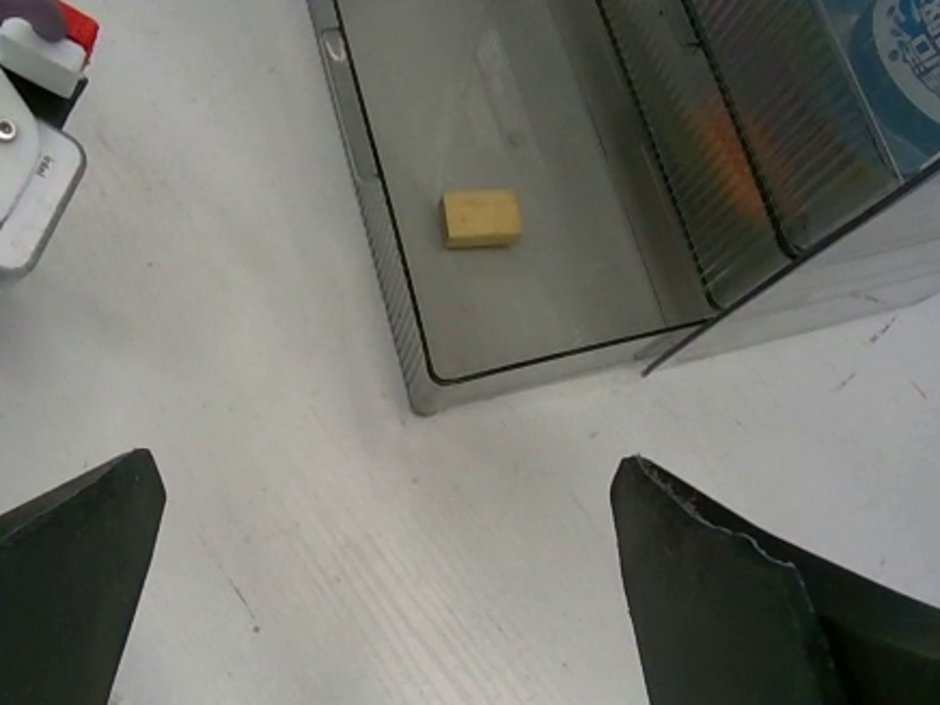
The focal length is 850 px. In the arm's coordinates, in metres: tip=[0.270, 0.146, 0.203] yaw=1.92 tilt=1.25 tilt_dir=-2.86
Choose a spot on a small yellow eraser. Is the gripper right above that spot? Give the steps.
Small yellow eraser: at (479, 218)
Spot straight below the gripper: (311, 595)
Offset right in the image ≈ 0.062 m
Offset up in the image ≈ 0.156 m
Image right, in the arm's axes = (cos(yaw), sin(yaw)) = (cos(1.92), sin(1.92)) = (-0.342, 0.940)
Image up, in the arm's axes = (-sin(yaw), cos(yaw)) = (-0.940, -0.342)
Move = offset right × image right + offset up × image up = 0.062 × (-0.342, 0.940) + 0.156 × (-0.940, -0.342) = (-0.168, 0.005) m
Goal = tip + move = (0.270, 0.146) + (-0.168, 0.005) = (0.102, 0.151) m
Length of the move = √((-0.168)² + 0.005²) = 0.168 m
Lined up (within 0.02 m)? 0.168 ≥ 0.02, so no
